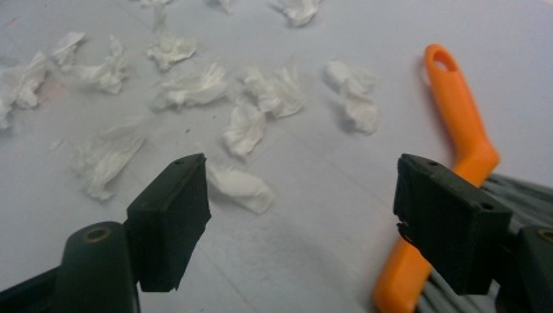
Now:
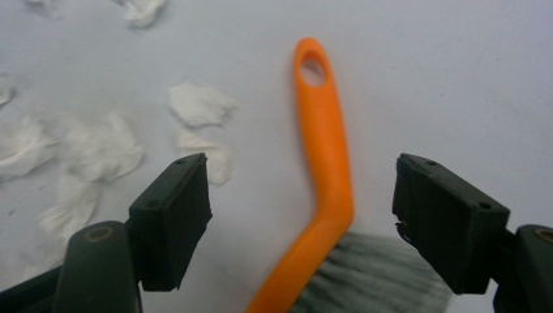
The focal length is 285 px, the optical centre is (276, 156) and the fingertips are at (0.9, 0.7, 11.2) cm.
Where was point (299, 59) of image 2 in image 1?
[431, 55]
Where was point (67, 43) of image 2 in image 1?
[238, 28]
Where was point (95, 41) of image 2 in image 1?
[261, 29]
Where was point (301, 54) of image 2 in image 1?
[433, 52]
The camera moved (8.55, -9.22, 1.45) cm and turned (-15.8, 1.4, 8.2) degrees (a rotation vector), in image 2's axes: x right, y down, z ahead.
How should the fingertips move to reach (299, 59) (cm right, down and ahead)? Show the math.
Match in image 1: (431, 55)
Lens distortion: small
With the camera's turn undone = (431, 55) rotated by (15.8, -1.4, -8.2) degrees = (422, -69)
Disparity in y = -69 − 59 = -128 px
Pixels from centre = -69 − 156 = -225 px
Depth = (focal length × move down − pixels from centre × move ahead) / disparity = (285 × (-9.22) − (-225) × 1.45) / (-128) = (-2627.7 − (-326.25)) / (-128) = -2301.45 / (-128) = 18.0 cm
Right of the camera = (x − centre x) × depth / focal length = (299 − 276) × 18.0 / 285 = 1.5 cm
Down from the camera = (y − centre y) × depth / focal length = (59 − 156) × 18.0 / 285 = -6.1 cm
From the fingertips = (right, down, depth) − fingertips = (1.5, -6.1, 18.0) − (0.9, 0.7, 11.2) = (0.6, -6.8, 6.8) cm
If I closed now, would that point be between the fingertips? no
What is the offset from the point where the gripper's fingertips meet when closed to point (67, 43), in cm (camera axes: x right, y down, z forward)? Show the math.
Match in image 1: (238, 28)
Lens distortion: small
With the camera's turn undone = (238, 28) rotated by (15.8, -1.4, -8.2) degrees = (195, -74)
Disparity in x = 195 − 67 = 128 px
Pixels from centre = 195 − 276 = -81 px
Depth = (focal length × move right − pixels from centre × move ahead) / disparity = (285 × 8.55 − (-81) × 1.45) / 128 = (2436.75 − (-117.45)) / 128 = 2554.2 / 128 = 20.0 cm
Right of the camera ≈ -14.9 cm
Down from the camera ≈ -8.0 cm
From the fingertips = (right, down, depth) − fingertips = (-14.9, -8.0, 20.0) − (0.9, 0.7, 11.2) = (-15.8, -8.7, 8.8) cm
If I closed now, would that point be between the fingertips? no
